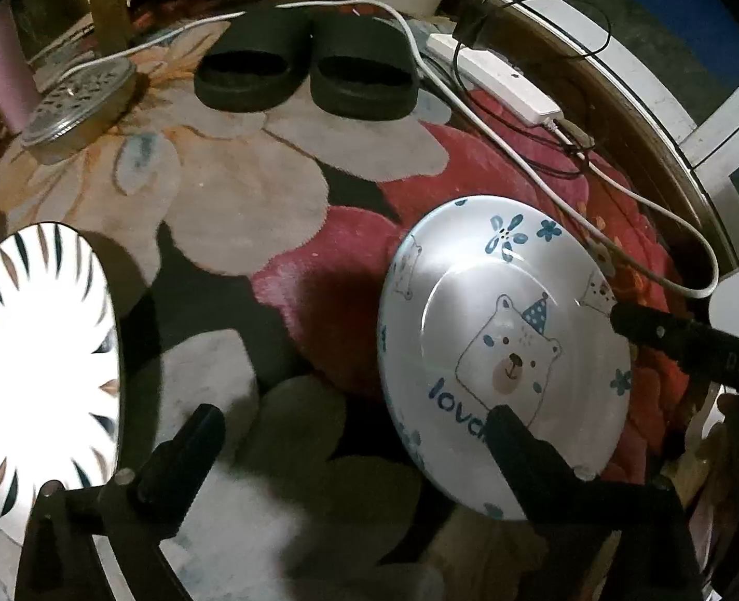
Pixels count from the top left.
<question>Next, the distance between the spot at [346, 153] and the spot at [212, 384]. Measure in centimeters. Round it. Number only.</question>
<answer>18</answer>
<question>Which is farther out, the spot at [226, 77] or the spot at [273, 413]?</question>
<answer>spot at [226, 77]</answer>
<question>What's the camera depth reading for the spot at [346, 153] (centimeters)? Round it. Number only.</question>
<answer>22</answer>
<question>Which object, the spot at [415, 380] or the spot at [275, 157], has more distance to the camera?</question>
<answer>spot at [275, 157]</answer>
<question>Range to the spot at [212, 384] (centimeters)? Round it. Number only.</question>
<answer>14</answer>
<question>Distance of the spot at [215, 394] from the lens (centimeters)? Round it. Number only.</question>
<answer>14</answer>
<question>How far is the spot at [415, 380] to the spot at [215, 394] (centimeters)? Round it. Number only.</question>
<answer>10</answer>
